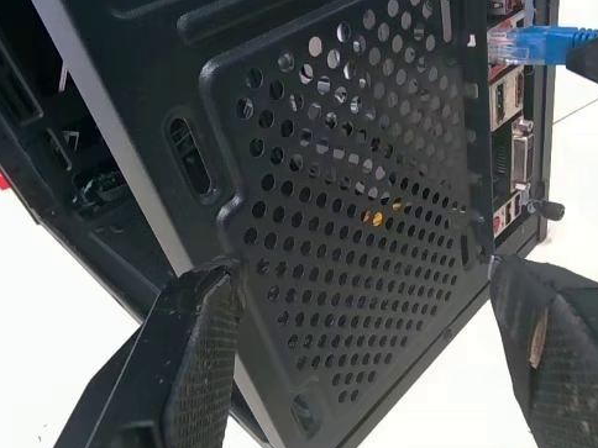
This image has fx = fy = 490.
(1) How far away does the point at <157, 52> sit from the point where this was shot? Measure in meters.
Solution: 0.102
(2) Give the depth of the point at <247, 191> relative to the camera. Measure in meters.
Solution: 0.124
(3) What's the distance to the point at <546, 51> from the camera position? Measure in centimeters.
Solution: 16.3
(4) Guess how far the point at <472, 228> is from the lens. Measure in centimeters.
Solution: 20.9
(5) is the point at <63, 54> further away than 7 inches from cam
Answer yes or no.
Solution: no
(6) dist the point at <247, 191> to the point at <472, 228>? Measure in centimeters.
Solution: 12.3
